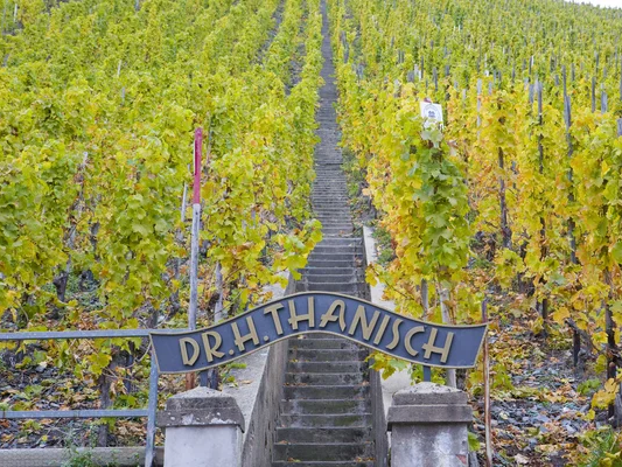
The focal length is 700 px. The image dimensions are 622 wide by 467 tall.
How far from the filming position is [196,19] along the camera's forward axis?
35.7 meters

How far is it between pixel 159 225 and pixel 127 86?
29.5 ft

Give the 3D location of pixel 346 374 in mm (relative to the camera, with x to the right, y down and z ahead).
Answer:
(454, 1824, 9041)

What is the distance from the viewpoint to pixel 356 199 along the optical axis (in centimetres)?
1655

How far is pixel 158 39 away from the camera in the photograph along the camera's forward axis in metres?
28.0

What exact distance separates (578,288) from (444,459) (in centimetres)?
330

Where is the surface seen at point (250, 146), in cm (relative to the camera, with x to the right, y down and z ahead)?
(-81, -116, 933)

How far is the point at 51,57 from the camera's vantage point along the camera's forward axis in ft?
81.1

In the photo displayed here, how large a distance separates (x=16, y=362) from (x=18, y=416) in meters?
3.46

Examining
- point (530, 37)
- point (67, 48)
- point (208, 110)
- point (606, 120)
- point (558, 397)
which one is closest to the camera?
point (606, 120)

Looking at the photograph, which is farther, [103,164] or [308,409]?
[103,164]

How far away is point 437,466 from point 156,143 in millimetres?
3933

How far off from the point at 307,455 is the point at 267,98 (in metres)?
11.0

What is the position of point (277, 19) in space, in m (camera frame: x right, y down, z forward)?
(-2.18, -13.82, 45.04)

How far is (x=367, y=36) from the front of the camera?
34495mm

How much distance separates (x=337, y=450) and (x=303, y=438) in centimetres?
45

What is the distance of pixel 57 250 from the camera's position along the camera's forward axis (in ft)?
25.4

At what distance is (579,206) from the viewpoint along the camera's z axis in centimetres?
710

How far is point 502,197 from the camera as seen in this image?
10.2 m

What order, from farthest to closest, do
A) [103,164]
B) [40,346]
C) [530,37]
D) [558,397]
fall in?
[530,37]
[103,164]
[40,346]
[558,397]

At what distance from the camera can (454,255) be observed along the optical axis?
5932mm

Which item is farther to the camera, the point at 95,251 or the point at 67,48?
the point at 67,48

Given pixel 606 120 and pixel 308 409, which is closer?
pixel 606 120
